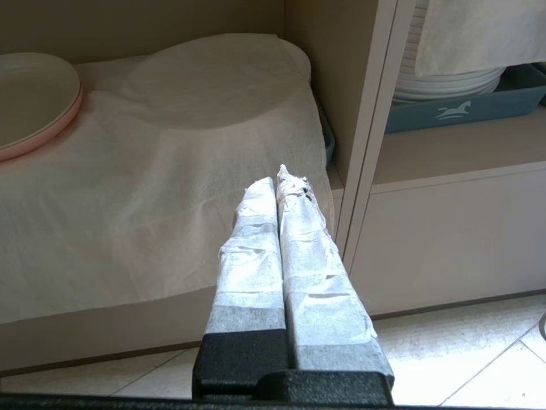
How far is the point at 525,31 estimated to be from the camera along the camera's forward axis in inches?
16.35

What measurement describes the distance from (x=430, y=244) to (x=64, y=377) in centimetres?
66.1

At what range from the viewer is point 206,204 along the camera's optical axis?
0.387 meters

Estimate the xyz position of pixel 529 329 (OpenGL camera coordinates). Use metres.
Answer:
(0.474, -0.231, -0.703)

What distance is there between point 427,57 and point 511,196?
20.9 cm

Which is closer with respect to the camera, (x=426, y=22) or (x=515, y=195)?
(x=426, y=22)

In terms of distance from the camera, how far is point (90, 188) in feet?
1.219

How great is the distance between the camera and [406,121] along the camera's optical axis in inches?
18.50

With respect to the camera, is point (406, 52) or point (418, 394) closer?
point (406, 52)

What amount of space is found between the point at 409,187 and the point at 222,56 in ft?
0.961

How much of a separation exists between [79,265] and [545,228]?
2.083 feet

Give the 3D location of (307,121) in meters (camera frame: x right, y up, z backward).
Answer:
(0.036, 0.088, -0.390)

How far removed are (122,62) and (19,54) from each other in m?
0.133

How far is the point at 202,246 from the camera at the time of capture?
1.324 feet

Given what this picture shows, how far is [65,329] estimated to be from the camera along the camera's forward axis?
522 mm

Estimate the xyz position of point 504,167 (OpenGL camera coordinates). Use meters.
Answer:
(0.266, 0.043, -0.438)

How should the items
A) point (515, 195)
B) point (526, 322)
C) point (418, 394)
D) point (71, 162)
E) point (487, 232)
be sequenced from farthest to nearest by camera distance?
point (526, 322), point (418, 394), point (487, 232), point (515, 195), point (71, 162)

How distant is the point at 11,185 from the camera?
1.183 ft

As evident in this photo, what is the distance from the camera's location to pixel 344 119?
381mm

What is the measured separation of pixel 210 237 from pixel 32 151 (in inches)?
8.52

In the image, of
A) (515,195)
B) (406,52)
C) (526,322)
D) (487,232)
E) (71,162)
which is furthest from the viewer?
(526,322)

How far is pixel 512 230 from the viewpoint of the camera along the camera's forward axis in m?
0.542

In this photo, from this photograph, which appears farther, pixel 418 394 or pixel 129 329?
pixel 418 394
